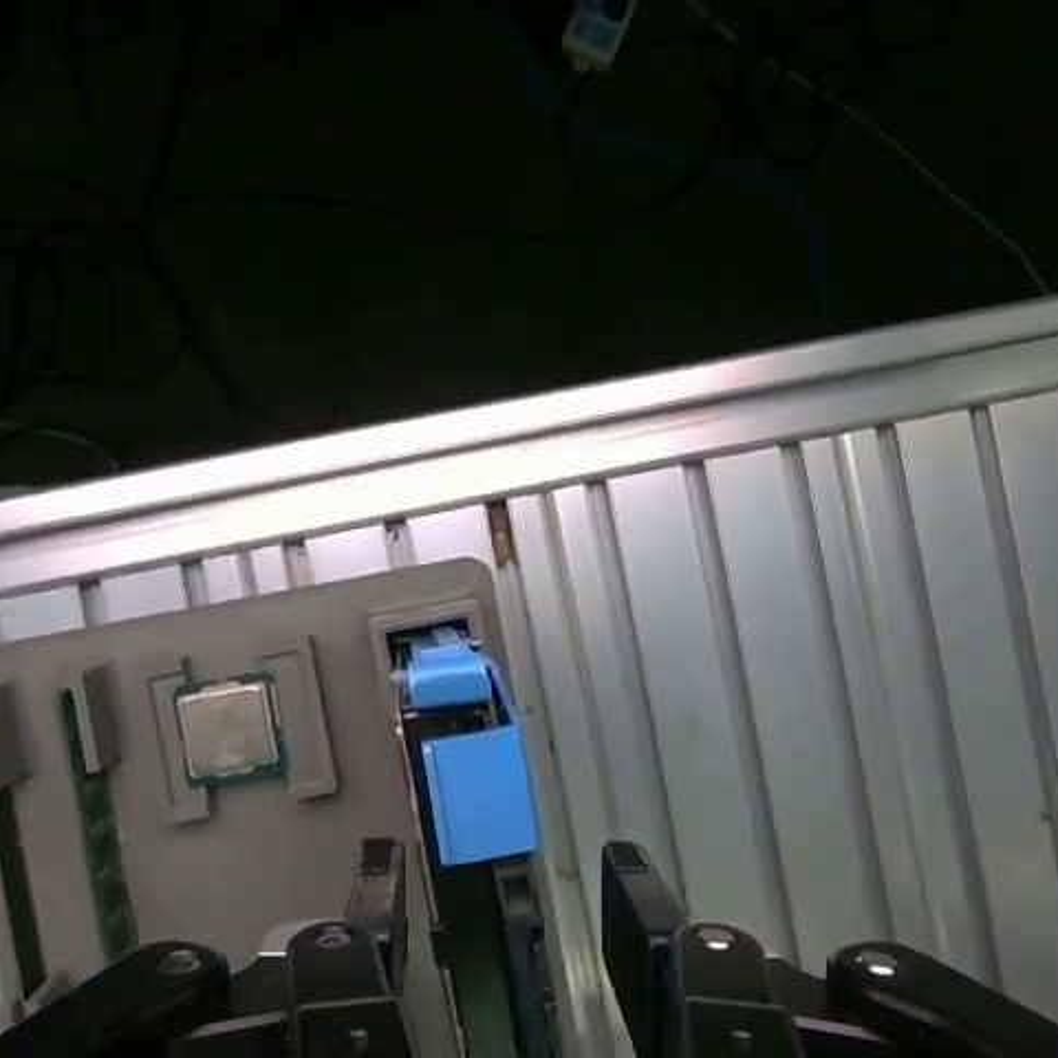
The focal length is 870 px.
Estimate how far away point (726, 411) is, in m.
0.346
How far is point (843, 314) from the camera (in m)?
1.212
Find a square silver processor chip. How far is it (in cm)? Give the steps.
Location: (228, 717)
Opposite edges: (221, 684), (236, 777)
Span in the image = √((236 - 221)² + (777 - 684)²) = 94 px
Actual span ≈ 3.5 cm
Depth = focal length × actual span / span in the image = 870 × 3.5 / 94 = 32.4 cm
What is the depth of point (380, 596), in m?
0.331
